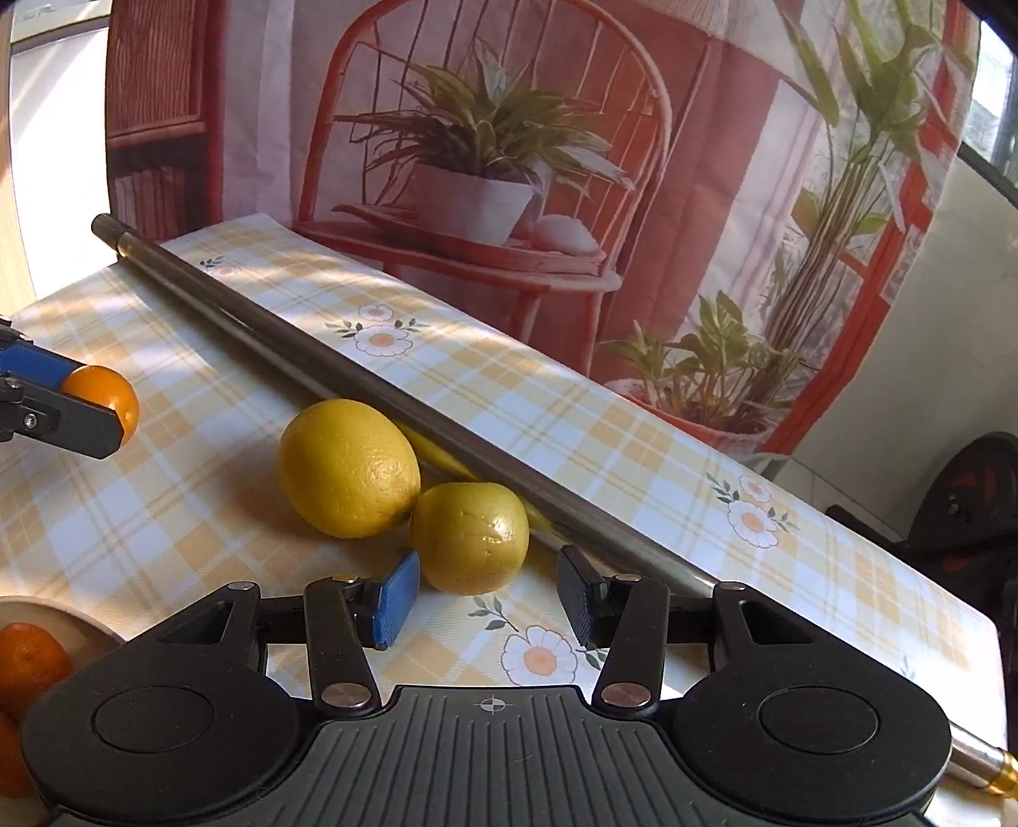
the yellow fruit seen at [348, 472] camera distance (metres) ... 0.171
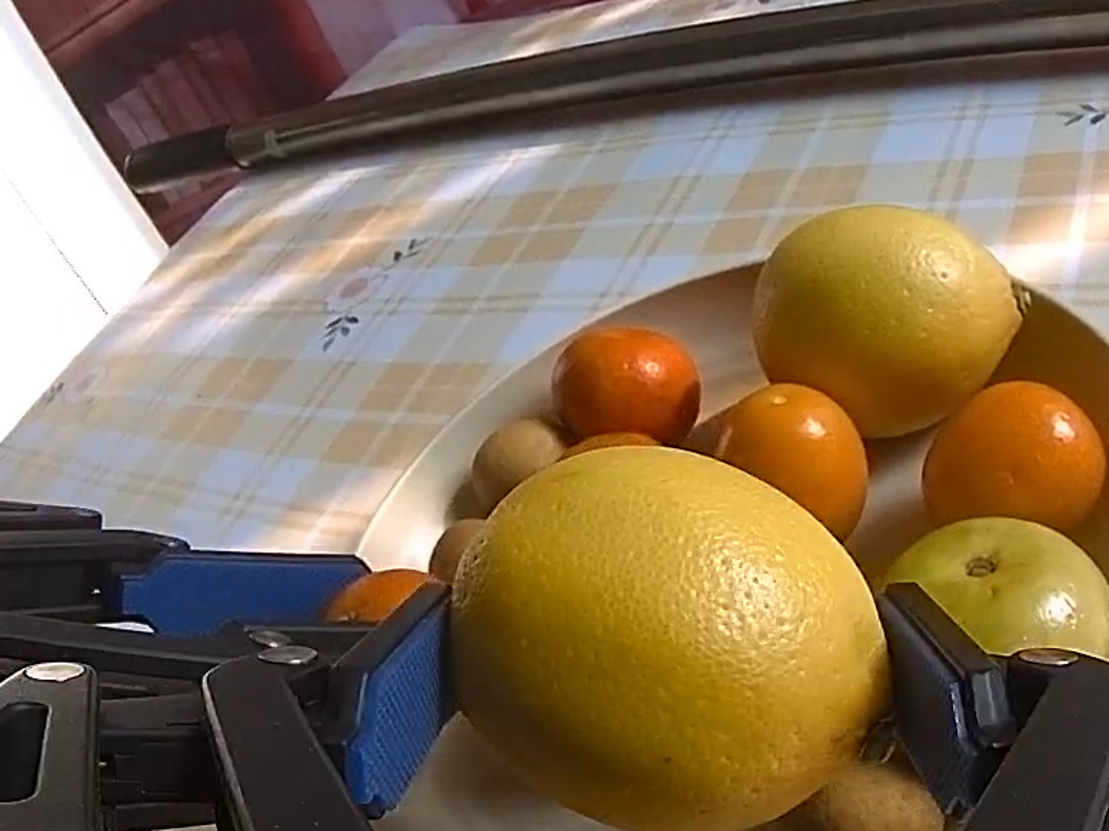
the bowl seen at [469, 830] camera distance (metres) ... 0.211
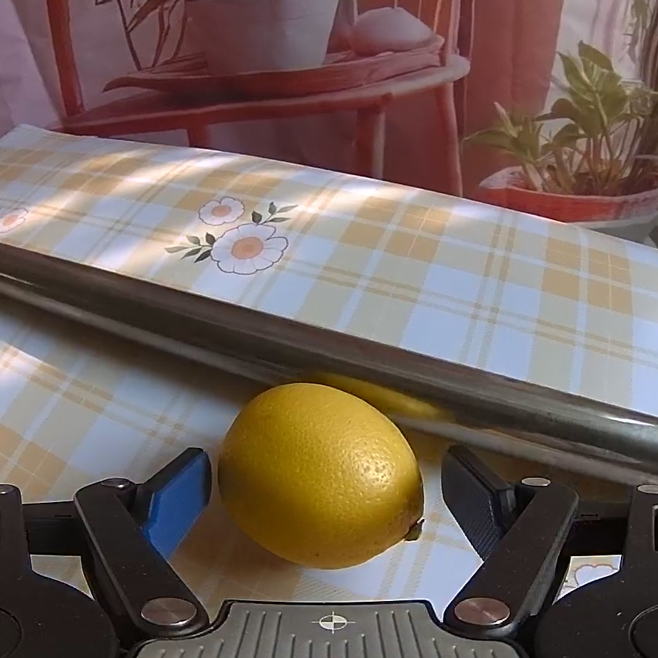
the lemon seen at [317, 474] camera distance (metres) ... 0.140
